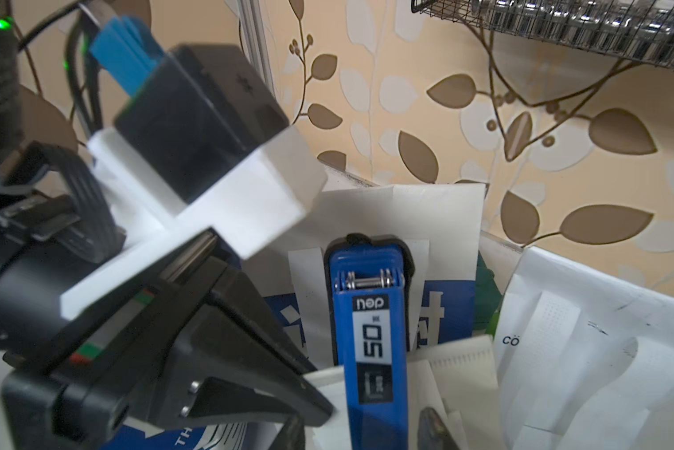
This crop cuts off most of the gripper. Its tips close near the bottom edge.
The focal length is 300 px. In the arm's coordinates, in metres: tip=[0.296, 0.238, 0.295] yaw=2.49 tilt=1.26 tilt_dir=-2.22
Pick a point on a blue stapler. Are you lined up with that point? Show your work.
Blue stapler: pixel (376, 351)
Going straight down, the gripper lands at: (358, 443)
Error right in the image ≈ 0.006 m
Error up in the image ≈ 0.020 m
Image right, in the arm's axes = (cos(yaw), sin(yaw)) = (cos(2.49), sin(2.49)) = (-0.795, 0.606)
Image up, in the arm's axes = (-sin(yaw), cos(yaw)) = (-0.606, -0.795)
Move = error right × image right + error up × image up = 0.006 × (-0.795, 0.606) + 0.020 × (-0.606, -0.795) = (-0.017, -0.012) m
Goal = tip + move = (0.296, 0.238) + (-0.017, -0.012) = (0.279, 0.226) m
Length of the move = √((-0.017)² + (-0.012)²) = 0.021 m
Lined up (within 0.02 m)? 0.021 ≥ 0.02, so no
